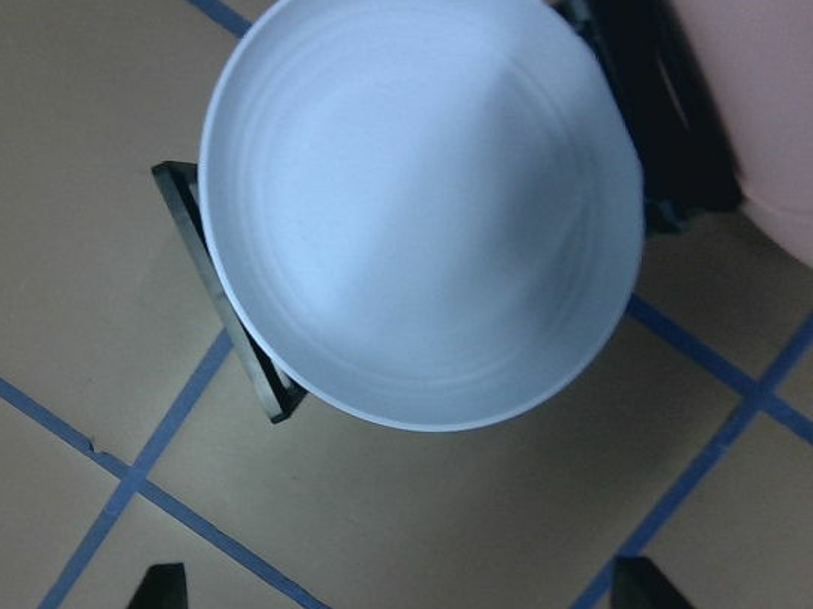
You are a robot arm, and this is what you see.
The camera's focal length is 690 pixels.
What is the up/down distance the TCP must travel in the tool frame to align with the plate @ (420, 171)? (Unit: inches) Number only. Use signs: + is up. 4.4
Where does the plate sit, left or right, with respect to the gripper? right
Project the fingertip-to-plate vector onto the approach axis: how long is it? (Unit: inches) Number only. 6.8
